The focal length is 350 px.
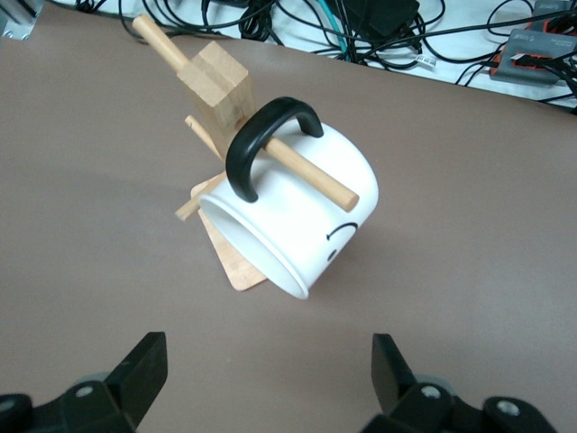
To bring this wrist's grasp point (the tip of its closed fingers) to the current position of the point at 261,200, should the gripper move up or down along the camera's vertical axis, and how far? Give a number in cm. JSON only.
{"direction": "up", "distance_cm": 7.3}

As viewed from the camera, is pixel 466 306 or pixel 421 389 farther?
pixel 466 306

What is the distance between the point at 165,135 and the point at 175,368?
1.075 ft

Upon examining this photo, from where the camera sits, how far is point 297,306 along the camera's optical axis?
0.473 metres

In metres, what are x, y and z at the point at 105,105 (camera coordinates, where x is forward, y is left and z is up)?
(0.525, 0.282, 0.173)

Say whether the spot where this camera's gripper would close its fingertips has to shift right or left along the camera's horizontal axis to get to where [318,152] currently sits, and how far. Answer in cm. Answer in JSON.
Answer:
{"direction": "right", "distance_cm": 2.6}

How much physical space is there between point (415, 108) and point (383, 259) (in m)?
0.234

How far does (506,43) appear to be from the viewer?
0.545 m

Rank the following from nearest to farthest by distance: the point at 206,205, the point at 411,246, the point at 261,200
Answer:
1. the point at 261,200
2. the point at 206,205
3. the point at 411,246

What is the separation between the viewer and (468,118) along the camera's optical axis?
522 millimetres

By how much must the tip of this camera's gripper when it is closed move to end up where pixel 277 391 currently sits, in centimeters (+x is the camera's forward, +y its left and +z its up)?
(28.7, 0.8, -16.0)

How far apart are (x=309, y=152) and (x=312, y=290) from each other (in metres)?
0.306

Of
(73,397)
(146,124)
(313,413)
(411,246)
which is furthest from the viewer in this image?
(146,124)

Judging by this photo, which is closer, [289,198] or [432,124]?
[289,198]

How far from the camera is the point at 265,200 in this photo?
196 mm

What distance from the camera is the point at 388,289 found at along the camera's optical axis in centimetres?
47.7

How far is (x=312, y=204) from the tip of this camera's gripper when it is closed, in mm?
82

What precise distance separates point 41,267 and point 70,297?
60 millimetres

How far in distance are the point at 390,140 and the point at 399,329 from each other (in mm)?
270

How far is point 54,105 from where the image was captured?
0.525 m

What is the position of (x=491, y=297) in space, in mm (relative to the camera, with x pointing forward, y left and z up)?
(475, -275, -105)

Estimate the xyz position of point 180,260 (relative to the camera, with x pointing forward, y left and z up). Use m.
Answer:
(0.484, 0.153, -0.055)

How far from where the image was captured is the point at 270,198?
7.75 inches

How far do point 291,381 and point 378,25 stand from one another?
1.731ft

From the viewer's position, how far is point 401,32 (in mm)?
539

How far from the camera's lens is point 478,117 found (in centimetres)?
52.3
